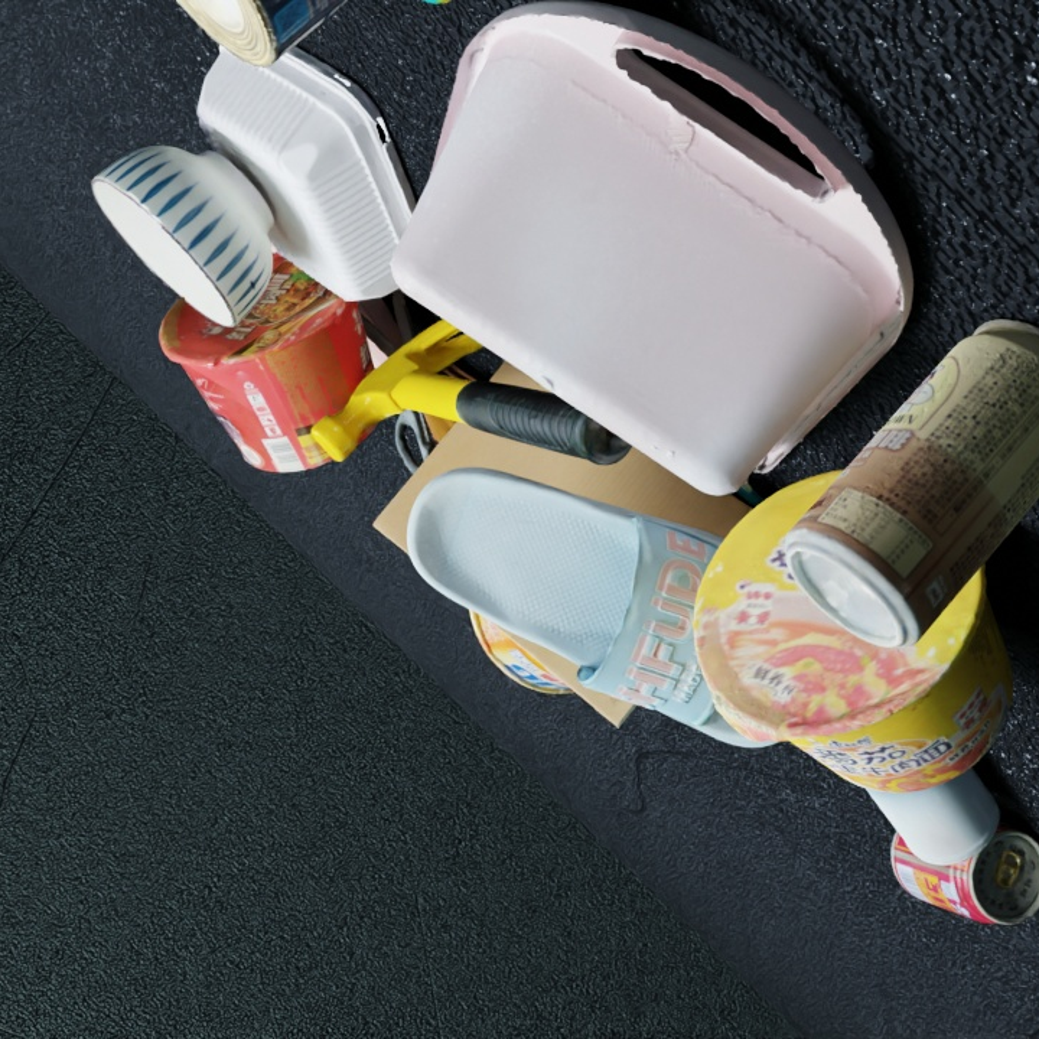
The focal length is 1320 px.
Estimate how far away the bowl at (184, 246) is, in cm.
80.5
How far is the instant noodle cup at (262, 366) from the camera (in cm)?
91.7
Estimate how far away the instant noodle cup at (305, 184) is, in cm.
81.3
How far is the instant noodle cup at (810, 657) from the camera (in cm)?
63.4
